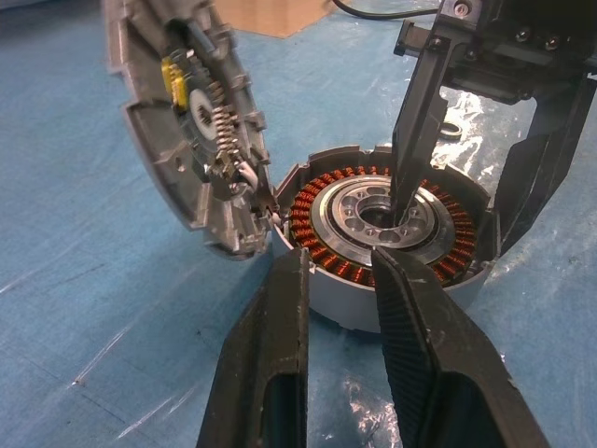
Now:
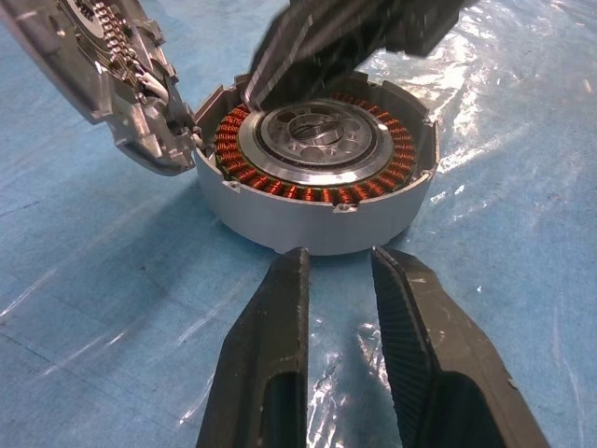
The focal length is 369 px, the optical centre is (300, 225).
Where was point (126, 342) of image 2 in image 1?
[189, 405]
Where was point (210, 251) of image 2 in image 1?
hidden
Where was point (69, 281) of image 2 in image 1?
[136, 345]
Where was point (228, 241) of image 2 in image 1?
hidden
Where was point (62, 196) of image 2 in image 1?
[123, 259]
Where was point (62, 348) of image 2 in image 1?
[134, 410]
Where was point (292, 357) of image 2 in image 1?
on the gripper
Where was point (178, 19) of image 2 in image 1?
hidden
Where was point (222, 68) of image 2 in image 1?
hidden
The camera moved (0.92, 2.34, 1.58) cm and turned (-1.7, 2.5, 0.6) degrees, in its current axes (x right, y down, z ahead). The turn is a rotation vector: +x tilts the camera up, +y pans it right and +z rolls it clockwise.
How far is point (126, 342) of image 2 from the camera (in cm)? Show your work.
Same point in image 1: (189, 405)
Lens distortion: small
Corrected for the turn = (189, 405) rotated by (1.7, -2.5, -0.6) degrees = (175, 395)
Disparity in y = 395 - 342 = 53 px
Pixels from centre = 395 - 225 = 170 px
Depth = (focal length * move down - pixels from centre * move ahead) / disparity = (369 * 2.34 - 170 * 1.58) / 53 = (863.46 - 268.6) / 53 = 594.86 / 53 = 11.2 cm
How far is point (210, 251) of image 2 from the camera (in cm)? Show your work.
Same point in image 1: hidden, so can't triangulate
Depth by eye ~ 13.5 cm
